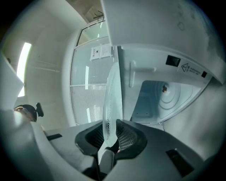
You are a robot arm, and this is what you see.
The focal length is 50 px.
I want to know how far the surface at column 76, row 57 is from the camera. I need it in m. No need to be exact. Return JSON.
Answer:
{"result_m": 1.07}
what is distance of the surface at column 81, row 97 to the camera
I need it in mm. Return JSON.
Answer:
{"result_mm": 1111}
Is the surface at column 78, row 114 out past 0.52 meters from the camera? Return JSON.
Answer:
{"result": true}
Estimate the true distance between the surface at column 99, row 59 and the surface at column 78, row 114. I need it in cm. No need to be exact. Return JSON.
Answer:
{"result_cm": 142}
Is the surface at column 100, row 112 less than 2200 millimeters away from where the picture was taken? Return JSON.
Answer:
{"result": true}
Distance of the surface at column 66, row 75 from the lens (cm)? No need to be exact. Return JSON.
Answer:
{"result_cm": 121}
